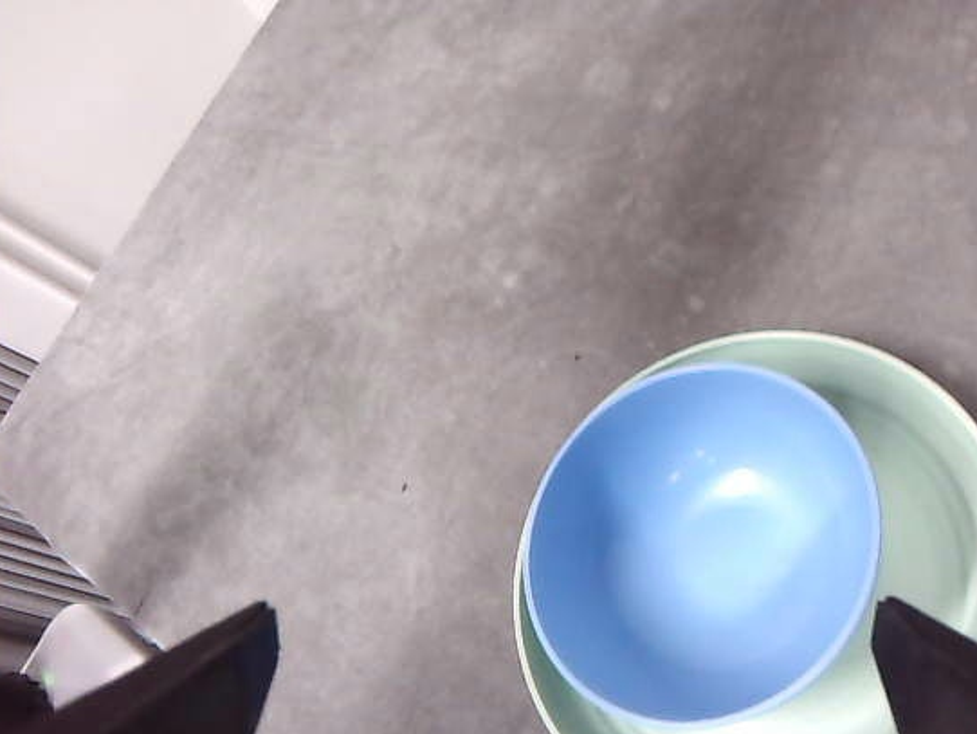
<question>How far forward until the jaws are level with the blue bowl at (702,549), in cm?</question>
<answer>roughly 20.0cm</answer>
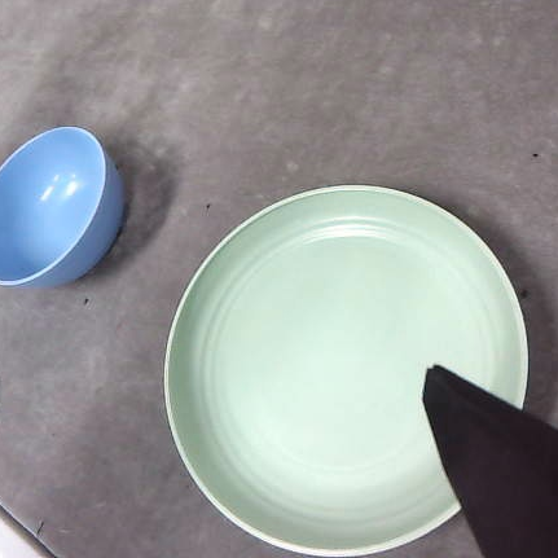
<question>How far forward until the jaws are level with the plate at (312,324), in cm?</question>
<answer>roughly 20.2cm</answer>
